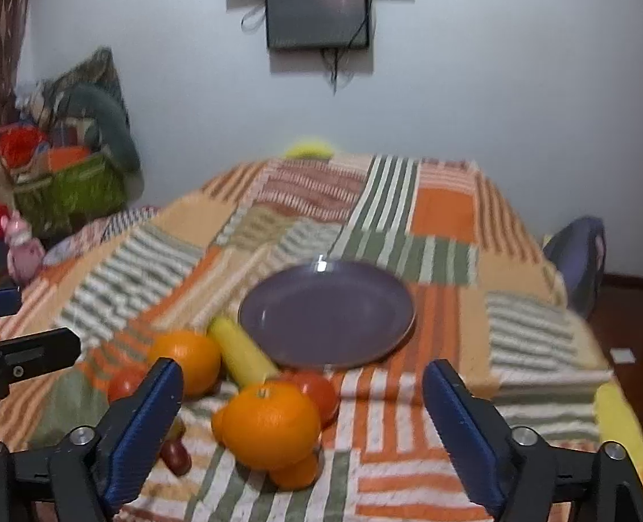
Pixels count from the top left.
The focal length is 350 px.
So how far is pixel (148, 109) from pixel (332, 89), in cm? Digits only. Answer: 87.5
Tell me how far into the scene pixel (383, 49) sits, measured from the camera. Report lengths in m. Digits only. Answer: 1.186
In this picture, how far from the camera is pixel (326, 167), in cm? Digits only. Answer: 71.7
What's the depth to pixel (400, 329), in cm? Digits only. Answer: 34.6
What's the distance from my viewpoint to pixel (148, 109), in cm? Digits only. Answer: 143.1
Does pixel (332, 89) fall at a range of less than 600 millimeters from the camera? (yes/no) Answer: No.
